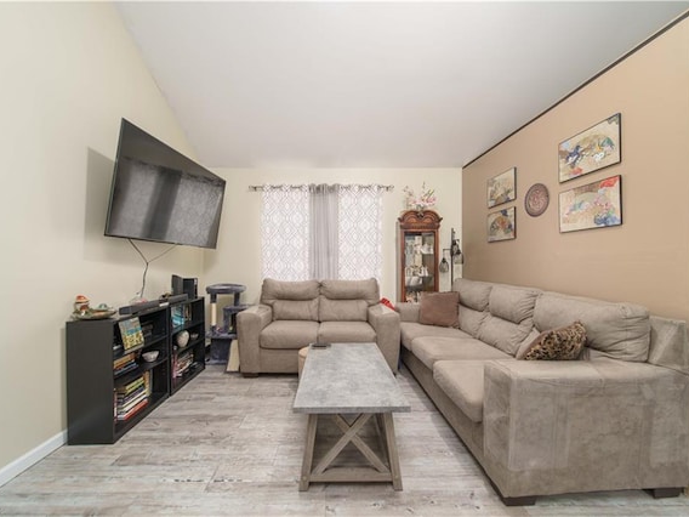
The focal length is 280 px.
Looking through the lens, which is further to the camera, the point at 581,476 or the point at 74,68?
the point at 74,68

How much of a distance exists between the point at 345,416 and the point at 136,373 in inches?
62.6

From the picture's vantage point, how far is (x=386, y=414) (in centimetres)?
149

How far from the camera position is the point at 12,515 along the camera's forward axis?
1.23 metres

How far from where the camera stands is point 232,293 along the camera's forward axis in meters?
3.21

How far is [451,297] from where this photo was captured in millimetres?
3142

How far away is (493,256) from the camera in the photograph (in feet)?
10.8

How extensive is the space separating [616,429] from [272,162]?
385cm

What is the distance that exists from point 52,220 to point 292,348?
206 cm

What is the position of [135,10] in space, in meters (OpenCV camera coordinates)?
(-1.70, -2.01, 2.17)

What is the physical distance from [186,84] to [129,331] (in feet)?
7.84

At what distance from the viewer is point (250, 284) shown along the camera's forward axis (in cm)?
379

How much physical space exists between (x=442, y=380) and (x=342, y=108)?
2.74 metres

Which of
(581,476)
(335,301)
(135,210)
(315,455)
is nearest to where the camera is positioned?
(581,476)

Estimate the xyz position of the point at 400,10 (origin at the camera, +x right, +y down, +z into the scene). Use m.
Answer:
(0.43, -1.92, 2.15)

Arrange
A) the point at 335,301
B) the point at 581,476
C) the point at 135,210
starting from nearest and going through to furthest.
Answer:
the point at 581,476 → the point at 135,210 → the point at 335,301

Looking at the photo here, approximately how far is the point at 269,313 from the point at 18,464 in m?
1.98

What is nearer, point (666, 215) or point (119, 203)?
point (666, 215)

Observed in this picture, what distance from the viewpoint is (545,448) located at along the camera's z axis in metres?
1.33

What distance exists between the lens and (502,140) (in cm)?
314

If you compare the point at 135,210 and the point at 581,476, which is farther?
the point at 135,210

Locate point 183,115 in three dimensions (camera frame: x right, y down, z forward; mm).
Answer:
(-1801, -1586, 3006)

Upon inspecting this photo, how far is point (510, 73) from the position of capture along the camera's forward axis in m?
2.53
